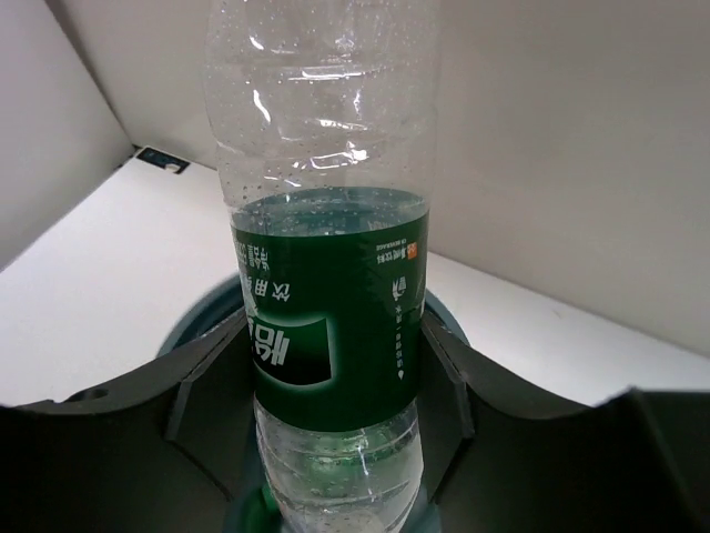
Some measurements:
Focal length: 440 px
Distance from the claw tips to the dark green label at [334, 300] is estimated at 4 cm.
